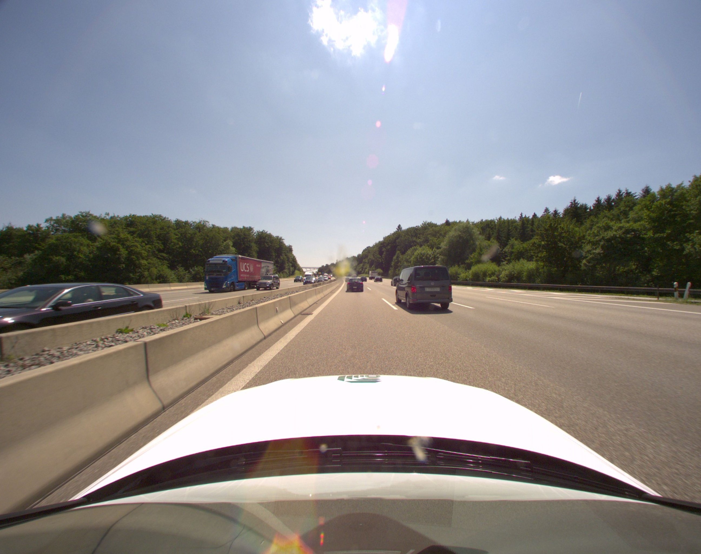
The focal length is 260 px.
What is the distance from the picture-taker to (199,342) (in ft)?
13.3

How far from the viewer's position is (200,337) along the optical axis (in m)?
4.09

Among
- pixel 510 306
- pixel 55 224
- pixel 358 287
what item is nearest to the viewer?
pixel 510 306

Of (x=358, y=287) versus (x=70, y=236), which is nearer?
(x=358, y=287)

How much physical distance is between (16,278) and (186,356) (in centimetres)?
9916

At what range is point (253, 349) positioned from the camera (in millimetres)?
5613

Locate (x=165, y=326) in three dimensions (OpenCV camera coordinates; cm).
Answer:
(-402, 107, 554)

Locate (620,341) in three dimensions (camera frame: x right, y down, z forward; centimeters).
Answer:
(589, 144, 583)

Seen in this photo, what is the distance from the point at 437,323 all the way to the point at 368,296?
1265 cm

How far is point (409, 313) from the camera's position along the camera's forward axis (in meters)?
10.7

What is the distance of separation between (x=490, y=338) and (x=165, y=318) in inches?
301

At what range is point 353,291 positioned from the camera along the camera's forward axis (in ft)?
92.9

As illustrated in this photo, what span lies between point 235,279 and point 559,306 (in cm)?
2839

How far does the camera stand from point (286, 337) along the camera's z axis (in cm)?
677

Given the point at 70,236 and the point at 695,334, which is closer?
the point at 695,334

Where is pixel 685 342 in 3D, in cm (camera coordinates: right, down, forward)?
(710, 142, 564)

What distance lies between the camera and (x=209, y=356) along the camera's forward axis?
14.1 ft

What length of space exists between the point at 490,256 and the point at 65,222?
113648 millimetres

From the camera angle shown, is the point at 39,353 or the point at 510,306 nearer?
the point at 39,353

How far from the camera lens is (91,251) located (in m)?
66.5

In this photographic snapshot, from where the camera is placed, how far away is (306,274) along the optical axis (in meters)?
67.1

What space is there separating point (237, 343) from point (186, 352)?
1497mm

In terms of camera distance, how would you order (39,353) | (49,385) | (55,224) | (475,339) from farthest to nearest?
(55,224) > (475,339) > (39,353) > (49,385)
